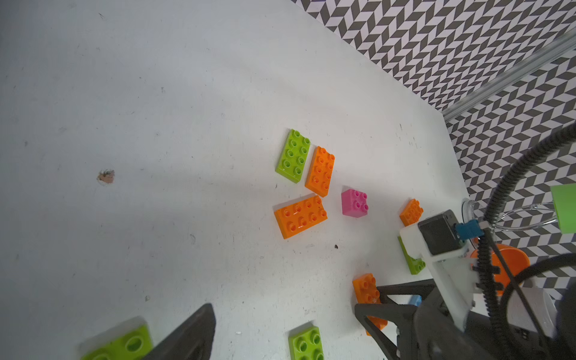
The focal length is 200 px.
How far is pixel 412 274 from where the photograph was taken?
33.9 centimetres

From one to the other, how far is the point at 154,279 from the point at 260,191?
11.8 cm

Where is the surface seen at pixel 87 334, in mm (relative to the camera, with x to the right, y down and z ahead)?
(-143, 85, 130)

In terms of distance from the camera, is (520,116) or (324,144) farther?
(520,116)

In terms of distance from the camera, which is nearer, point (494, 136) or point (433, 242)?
point (433, 242)

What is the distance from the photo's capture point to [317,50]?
1.240 feet

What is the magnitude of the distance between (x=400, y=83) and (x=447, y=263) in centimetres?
52.7

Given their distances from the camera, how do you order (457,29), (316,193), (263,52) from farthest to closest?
(457,29) → (263,52) → (316,193)

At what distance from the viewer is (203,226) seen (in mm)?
186

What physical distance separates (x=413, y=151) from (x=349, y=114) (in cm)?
20.6

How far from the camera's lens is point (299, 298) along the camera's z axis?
21.8 cm

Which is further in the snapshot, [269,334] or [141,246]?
[269,334]

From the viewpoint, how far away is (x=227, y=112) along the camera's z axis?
9.25 inches

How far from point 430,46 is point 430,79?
0.115 metres

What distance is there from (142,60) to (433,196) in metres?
0.548

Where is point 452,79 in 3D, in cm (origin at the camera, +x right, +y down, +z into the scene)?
(43.9, -32.3, 60.7)

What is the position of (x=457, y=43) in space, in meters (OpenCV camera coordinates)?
(0.378, -0.356, 0.505)

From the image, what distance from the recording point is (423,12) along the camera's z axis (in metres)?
0.437

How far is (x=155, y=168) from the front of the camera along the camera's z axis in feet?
0.584

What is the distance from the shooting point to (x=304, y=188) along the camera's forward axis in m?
0.266

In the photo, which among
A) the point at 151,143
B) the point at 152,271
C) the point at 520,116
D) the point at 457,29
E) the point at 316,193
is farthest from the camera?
the point at 520,116

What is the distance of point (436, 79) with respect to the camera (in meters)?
0.605

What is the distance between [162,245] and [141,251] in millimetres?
14
